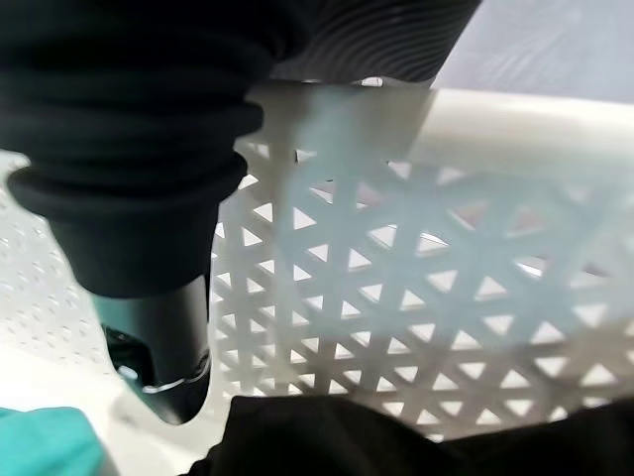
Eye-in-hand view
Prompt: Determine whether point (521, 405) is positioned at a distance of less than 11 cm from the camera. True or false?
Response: true

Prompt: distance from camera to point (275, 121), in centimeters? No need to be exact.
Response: Looking through the camera, point (275, 121) is about 6 cm away.

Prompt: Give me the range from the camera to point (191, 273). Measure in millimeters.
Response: The depth of point (191, 273) is 60 mm.

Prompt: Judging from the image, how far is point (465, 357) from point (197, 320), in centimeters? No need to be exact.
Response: Point (465, 357) and point (197, 320) are 6 cm apart.

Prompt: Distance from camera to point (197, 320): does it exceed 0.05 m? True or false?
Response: true

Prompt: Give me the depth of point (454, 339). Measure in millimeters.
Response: Point (454, 339) is at a depth of 76 mm.

